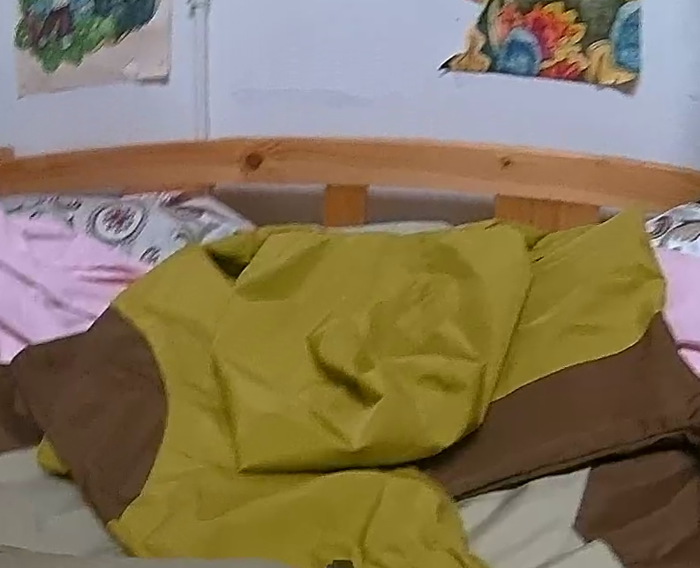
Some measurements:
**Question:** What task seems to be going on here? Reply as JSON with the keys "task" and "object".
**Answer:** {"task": "handling or folding clothing on a bed", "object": "olive and brown garment"}

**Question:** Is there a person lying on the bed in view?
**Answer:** No, nobody is in view.

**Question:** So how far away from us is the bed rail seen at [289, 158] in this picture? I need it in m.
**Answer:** Somewhere near 0.722 m.

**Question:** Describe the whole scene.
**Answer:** A crumpled olive-yellow and brown garment is spread out on a bed with a wooden rail behind it. Pink fabric and patterned bedding show on both sides. Two colourful pictures hang on the pale wall above.

